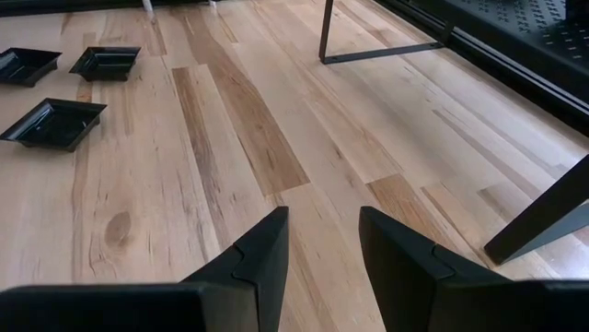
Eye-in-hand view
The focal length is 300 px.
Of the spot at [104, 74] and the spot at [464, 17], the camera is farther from the spot at [104, 74].
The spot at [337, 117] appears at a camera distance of 328 mm.
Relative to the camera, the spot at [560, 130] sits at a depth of 339 mm.
